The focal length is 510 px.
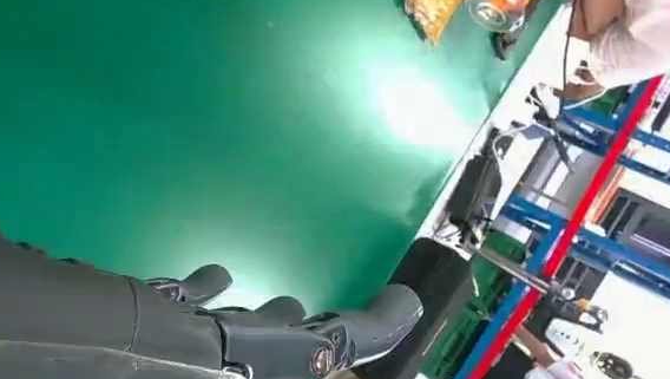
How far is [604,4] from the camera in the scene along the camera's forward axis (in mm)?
801

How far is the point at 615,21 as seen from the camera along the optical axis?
2.664 ft

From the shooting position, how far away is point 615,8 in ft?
2.62

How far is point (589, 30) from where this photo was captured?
0.83 meters
